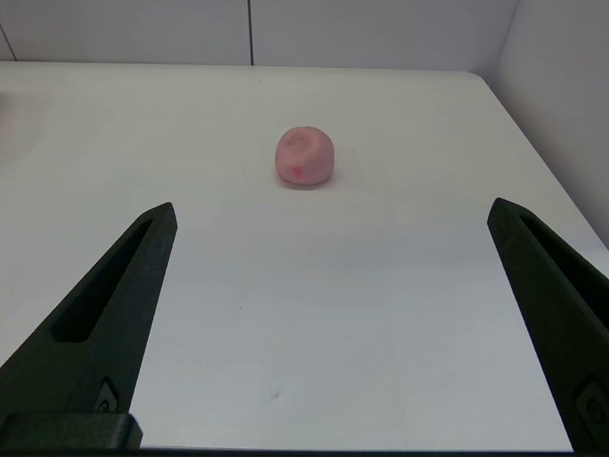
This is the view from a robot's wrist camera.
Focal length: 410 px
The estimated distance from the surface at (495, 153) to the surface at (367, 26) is 12 inches.
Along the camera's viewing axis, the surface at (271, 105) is 22 inches out.
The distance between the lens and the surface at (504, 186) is 17 inches.
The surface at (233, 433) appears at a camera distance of 9 inches.
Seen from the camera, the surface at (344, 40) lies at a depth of 25 inches.
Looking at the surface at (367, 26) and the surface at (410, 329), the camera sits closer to the surface at (410, 329).
